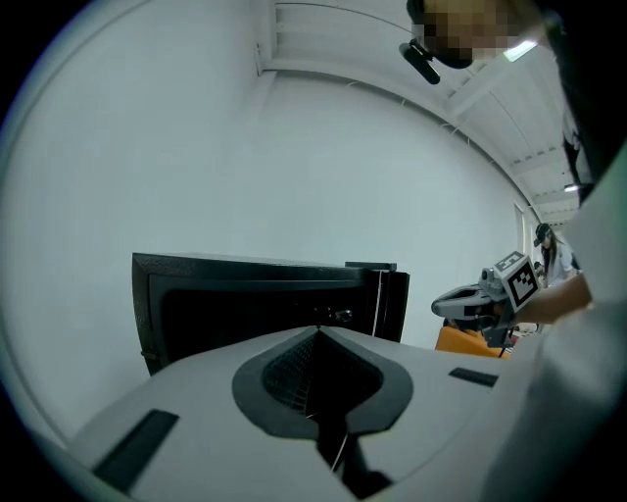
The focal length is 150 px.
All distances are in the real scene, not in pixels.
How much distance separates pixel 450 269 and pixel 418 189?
79.8cm

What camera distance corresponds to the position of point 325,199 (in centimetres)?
95.4

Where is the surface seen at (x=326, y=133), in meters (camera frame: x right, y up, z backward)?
(0.083, 0.897, -0.962)

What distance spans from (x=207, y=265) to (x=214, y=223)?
846mm

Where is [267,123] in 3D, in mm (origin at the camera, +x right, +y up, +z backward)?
(-364, 970, -888)

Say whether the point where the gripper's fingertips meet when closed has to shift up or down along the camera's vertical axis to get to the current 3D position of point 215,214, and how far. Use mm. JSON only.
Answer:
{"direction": "up", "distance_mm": 277}

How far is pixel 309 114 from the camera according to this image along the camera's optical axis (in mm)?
944

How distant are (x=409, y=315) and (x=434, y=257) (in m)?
0.54

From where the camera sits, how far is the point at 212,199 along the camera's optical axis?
761mm

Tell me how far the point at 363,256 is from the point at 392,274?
740 millimetres

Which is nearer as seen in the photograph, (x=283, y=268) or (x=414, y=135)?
(x=283, y=268)

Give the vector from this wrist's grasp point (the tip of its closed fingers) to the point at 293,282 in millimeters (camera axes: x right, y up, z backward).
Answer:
(-39, 9, -88)

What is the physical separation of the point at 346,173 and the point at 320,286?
0.99 meters

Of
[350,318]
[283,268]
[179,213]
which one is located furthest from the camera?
[179,213]

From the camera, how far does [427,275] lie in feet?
3.49

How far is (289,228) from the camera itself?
3.011 ft

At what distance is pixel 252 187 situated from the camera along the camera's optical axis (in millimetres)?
869

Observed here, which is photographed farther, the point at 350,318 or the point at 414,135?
the point at 414,135

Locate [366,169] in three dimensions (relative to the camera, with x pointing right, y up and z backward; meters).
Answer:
(0.384, 0.613, -0.998)

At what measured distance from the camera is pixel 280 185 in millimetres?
908

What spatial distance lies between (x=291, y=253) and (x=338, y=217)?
0.39 metres

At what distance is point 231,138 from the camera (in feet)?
2.67

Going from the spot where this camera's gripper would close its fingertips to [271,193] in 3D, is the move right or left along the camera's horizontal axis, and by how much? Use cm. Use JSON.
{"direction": "left", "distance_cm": 29.2}

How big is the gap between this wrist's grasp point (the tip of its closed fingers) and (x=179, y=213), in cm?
84.6

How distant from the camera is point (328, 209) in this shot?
956mm

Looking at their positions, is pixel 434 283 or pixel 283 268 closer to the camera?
pixel 283 268

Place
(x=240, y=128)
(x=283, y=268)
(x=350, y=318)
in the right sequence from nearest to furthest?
(x=283, y=268), (x=350, y=318), (x=240, y=128)
